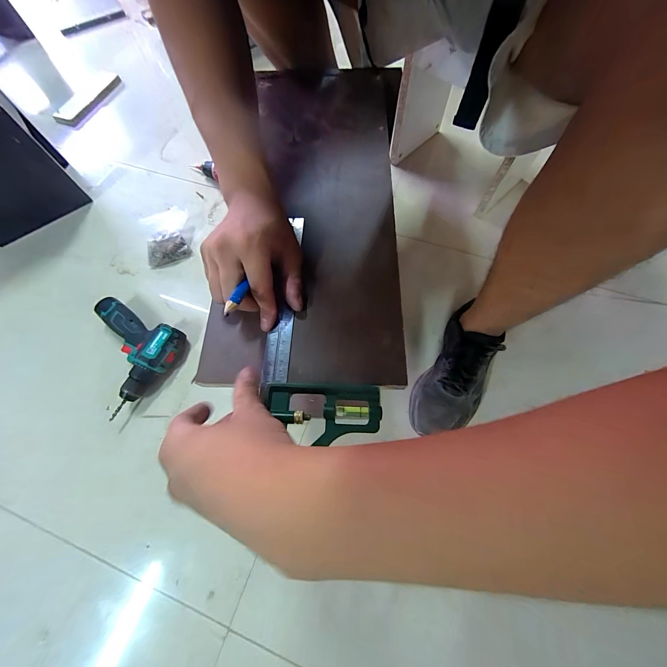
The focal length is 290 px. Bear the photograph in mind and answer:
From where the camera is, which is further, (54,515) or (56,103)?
(56,103)

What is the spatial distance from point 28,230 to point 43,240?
0.04 meters

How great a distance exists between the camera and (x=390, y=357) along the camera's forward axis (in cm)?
27.2

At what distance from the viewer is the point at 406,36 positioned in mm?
453

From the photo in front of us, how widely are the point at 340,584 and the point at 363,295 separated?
458mm

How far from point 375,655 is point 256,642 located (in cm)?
17.2

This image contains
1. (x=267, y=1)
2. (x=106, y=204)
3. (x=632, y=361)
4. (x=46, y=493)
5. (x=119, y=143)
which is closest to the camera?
(x=267, y=1)

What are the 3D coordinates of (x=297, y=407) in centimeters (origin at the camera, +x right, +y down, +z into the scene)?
(-3.3, 6.7, 25.6)

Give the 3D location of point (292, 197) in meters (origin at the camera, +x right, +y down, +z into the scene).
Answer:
(-0.051, -0.168, 0.353)

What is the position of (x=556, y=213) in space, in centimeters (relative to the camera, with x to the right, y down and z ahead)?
(18.9, -10.2, 24.2)

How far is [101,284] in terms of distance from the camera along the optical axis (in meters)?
0.69

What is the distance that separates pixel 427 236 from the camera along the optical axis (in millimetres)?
721

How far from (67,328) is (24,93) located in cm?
126.5

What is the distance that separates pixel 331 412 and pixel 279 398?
0.158 feet

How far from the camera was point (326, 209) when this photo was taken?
350mm

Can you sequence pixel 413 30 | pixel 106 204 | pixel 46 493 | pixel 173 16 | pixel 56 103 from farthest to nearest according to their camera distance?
pixel 56 103 → pixel 106 204 → pixel 46 493 → pixel 413 30 → pixel 173 16

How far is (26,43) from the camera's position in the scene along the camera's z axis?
119.8 centimetres

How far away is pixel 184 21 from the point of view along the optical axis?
0.27 meters

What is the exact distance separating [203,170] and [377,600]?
39.31 inches

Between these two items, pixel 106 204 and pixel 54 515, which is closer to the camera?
pixel 54 515

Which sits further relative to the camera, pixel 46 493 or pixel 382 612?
pixel 46 493

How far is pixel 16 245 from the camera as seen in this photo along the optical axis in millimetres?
721

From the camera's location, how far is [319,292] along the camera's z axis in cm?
30.5
